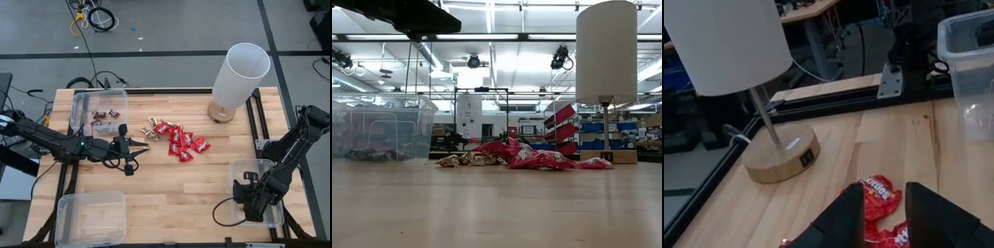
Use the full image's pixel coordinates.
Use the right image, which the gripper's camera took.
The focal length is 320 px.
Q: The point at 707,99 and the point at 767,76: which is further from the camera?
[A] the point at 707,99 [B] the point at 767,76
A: [A]
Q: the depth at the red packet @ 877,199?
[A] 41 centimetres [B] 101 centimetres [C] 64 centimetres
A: [A]
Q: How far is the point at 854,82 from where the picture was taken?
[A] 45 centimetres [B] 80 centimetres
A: [B]
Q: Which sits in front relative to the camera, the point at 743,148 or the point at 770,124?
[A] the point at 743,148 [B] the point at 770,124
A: [B]
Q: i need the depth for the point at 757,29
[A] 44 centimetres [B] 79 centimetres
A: [A]
